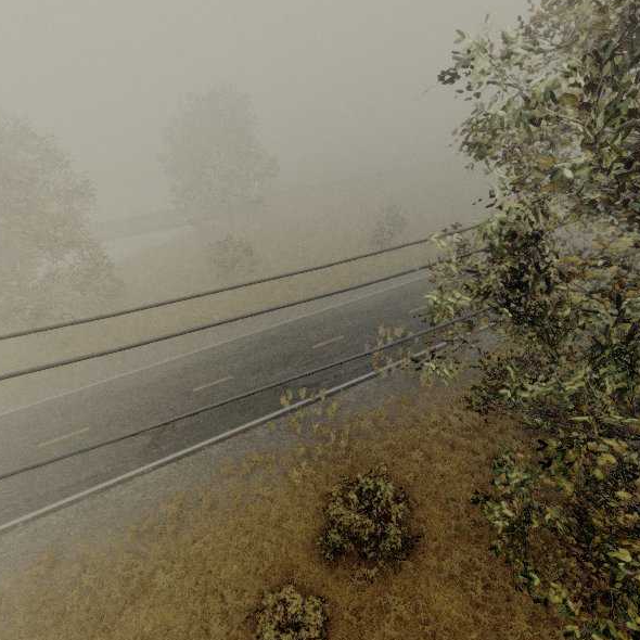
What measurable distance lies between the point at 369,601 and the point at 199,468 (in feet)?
28.2

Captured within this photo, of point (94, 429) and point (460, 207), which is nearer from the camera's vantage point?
point (94, 429)

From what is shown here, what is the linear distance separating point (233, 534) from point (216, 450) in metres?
3.96

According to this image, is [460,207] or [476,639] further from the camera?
[460,207]

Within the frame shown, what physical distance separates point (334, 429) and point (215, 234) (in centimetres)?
2862

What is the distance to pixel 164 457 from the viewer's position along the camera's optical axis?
52.2ft

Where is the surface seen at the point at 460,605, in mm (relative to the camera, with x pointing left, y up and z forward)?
(-4520, -9201, 11343)

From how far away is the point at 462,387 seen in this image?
61.4 feet

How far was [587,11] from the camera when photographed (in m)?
5.82

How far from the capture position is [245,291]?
28.4 m

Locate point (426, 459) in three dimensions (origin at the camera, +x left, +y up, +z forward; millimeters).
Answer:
(-4750, -6191, 15605)

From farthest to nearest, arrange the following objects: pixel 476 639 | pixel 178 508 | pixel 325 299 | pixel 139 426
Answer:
pixel 325 299 > pixel 139 426 > pixel 178 508 > pixel 476 639

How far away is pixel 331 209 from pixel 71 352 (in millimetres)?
32838

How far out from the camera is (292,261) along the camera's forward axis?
31828mm

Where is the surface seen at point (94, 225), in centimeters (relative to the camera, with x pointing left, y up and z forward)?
(1639, 694, 2493)

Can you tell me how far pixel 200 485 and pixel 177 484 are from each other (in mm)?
1028

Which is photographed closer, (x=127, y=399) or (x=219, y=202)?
(x=127, y=399)

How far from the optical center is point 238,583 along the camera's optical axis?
12.0 m

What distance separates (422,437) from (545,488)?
16.0 ft

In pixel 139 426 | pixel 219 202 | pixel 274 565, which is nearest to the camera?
pixel 274 565
